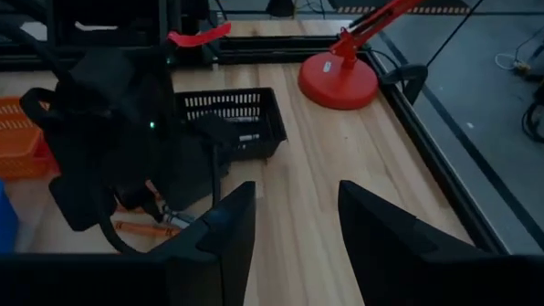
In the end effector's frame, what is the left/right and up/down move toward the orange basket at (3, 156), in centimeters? left: 32.2 centimeters / down: 7.9 centimeters
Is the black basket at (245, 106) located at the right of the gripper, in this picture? no
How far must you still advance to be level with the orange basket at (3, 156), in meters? 0.216 meters
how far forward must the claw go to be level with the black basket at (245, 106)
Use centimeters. 37.0 centimeters
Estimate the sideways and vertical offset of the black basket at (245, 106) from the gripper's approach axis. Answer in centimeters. left: 5.1 centimeters / down: 5.7 centimeters
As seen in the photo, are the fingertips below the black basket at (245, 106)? yes
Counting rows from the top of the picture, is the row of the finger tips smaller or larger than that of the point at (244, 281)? smaller
